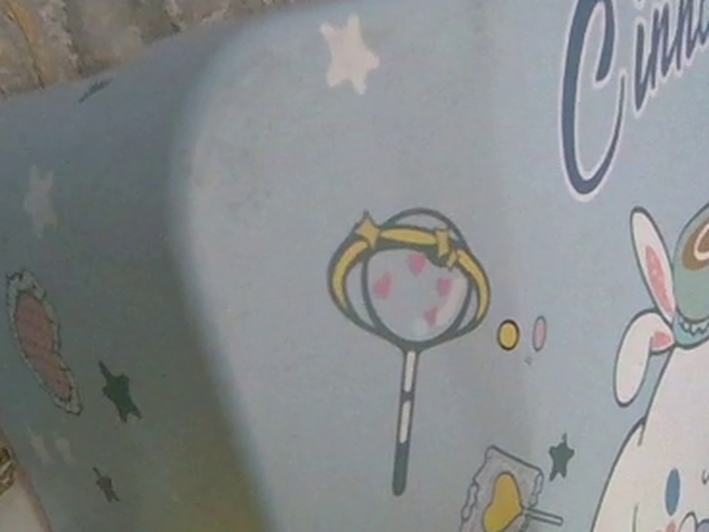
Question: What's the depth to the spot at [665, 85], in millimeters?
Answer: around 96mm

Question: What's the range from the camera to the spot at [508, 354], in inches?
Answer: around 3.1in

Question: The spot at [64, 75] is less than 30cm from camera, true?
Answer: yes

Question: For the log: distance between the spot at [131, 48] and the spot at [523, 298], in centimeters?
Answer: around 8.4cm

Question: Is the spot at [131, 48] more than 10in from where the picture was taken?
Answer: no

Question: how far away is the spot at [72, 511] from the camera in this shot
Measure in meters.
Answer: around 0.100m

